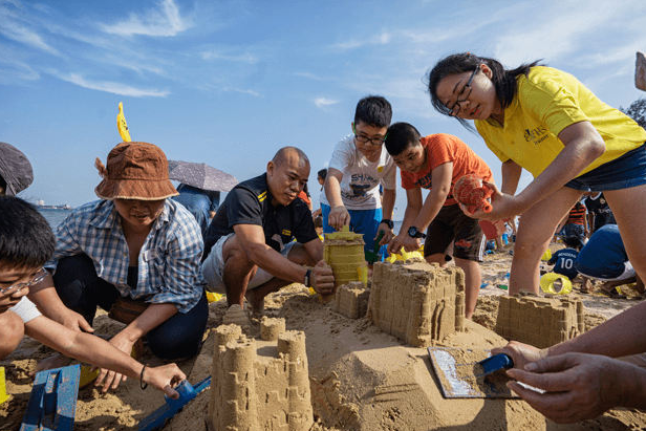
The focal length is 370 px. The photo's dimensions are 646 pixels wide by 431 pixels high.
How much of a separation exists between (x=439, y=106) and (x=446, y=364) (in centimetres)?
164

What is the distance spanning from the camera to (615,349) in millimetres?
1355

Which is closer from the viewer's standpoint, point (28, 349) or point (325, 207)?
point (28, 349)

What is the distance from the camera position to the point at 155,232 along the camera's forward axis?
105 inches

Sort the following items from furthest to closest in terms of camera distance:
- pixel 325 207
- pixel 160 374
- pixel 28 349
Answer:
pixel 325 207 > pixel 28 349 > pixel 160 374

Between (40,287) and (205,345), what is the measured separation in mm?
1126

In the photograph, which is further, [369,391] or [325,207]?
[325,207]

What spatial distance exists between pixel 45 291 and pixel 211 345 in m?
1.12

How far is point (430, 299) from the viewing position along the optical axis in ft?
6.25

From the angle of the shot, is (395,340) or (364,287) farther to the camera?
(364,287)

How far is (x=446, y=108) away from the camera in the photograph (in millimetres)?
2433

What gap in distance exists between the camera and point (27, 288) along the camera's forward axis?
5.43ft

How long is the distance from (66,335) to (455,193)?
2309 millimetres

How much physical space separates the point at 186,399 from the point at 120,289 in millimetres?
1158

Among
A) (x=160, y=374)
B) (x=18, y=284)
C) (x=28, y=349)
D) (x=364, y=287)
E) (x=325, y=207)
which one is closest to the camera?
(x=18, y=284)

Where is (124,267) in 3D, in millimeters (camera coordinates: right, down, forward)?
(-1415, 375, 2648)

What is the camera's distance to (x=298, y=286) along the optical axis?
213 inches

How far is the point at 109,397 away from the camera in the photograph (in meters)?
2.34

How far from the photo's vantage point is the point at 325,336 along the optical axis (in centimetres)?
225

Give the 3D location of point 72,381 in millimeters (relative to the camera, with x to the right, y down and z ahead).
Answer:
(-1432, 950, 2133)

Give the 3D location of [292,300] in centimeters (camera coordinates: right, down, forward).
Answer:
(-25, 70, 302)

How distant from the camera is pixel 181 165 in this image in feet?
21.9

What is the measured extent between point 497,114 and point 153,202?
2372 millimetres
